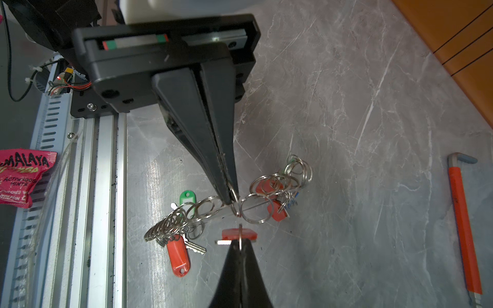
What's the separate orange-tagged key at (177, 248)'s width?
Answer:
2.3 cm
